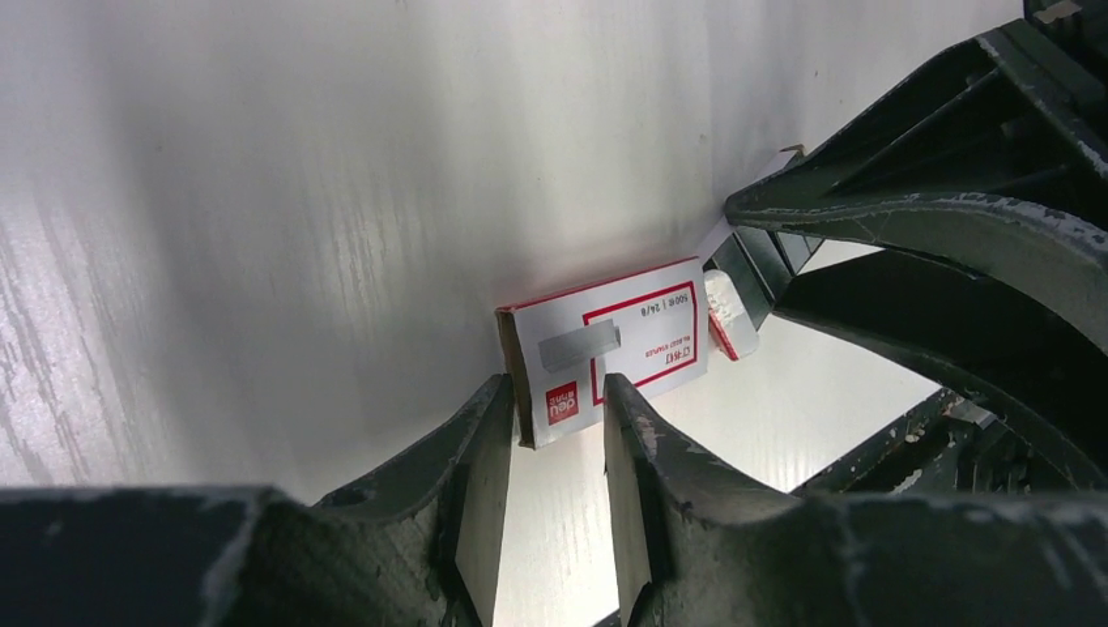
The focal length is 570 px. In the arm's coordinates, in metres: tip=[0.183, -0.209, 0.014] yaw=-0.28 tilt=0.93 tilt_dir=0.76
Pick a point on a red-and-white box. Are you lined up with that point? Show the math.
Red-and-white box: pixel (617, 325)
Spot straight below the gripper: (555, 385)
Offset right in the picture ≈ 0.016 m
Offset up in the picture ≈ 0.015 m
Picture right, in the arm's axes = (cos(yaw), sin(yaw)) = (cos(-0.28), sin(-0.28)) = (0.961, -0.276)
Picture up, in the arm's axes = (-sin(yaw), cos(yaw)) = (0.276, 0.961)
Move = offset right · picture right + offset up · picture up = 0.016 · (0.961, -0.276) + 0.015 · (0.276, 0.961) = (0.020, 0.010) m
New position = tip + move = (0.183, -0.209) + (0.020, 0.010) = (0.203, -0.199) m
Length of the move = √(0.020² + 0.010²) = 0.022 m
Lined up (within 0.02 m)? 0.022 ≥ 0.02, so no
